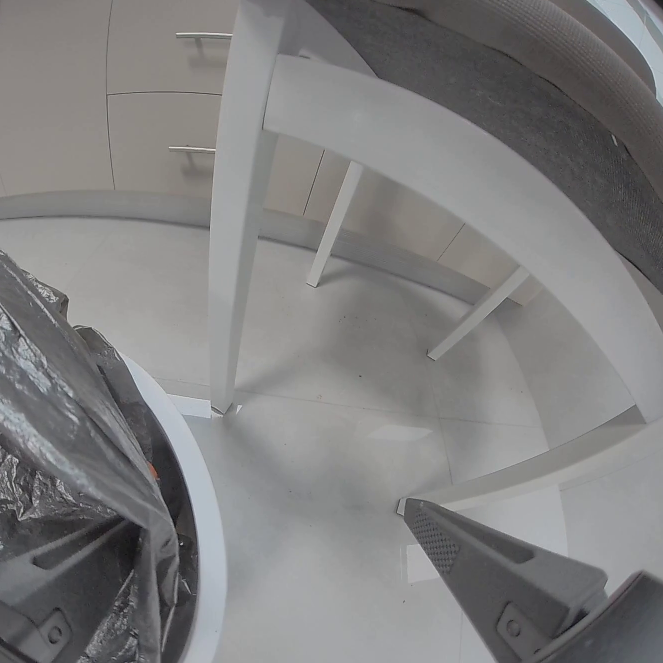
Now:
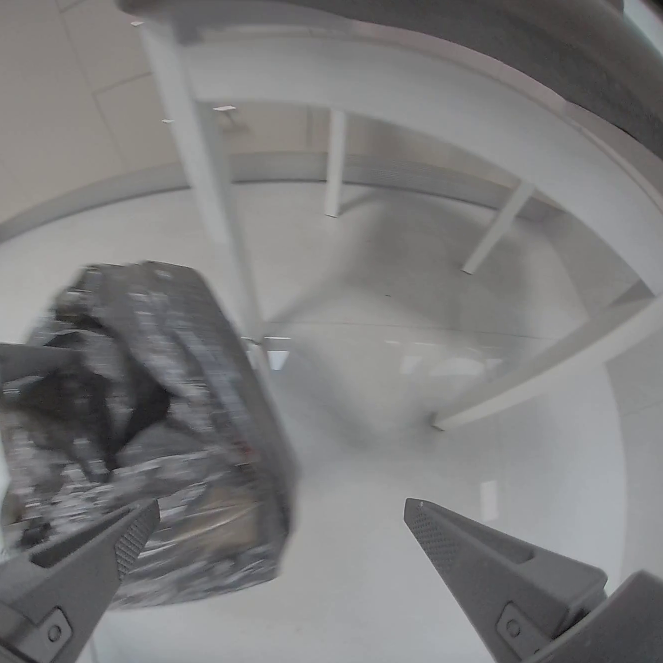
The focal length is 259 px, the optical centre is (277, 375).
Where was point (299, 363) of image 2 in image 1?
[265, 439]
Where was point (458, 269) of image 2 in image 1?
[425, 355]
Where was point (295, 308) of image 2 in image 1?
[266, 377]
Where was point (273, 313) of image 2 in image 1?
[243, 380]
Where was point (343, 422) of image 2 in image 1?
[307, 507]
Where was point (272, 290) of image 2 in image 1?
[243, 353]
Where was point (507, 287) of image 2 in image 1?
[466, 375]
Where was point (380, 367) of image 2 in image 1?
[347, 450]
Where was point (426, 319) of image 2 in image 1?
[394, 404]
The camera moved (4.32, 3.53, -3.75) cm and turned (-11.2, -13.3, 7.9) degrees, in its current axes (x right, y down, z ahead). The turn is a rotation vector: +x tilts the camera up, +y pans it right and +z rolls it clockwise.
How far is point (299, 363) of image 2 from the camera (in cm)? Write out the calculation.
Match in image 1: (265, 439)
Lens distortion: small
Corrected for the turn = (265, 439) rotated by (11.2, 13.3, -7.9) degrees = (331, 385)
Shift in x = 331 - 299 = 32 px
Pixels from centre = 331 - 277 = 54 px
Depth = (focal length * move right - pixels from centre * move ahead) / shift = (259 * 4.32 - 54 * (-3.75)) / 32 = (1118.88 - (-202.5)) / 32 = 1321.38 / 32 = 41.3 cm
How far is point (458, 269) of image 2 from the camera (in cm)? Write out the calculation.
Match in image 1: (425, 355)
Lens distortion: too large to triangulate
Depth by eye ~ 47.5 cm
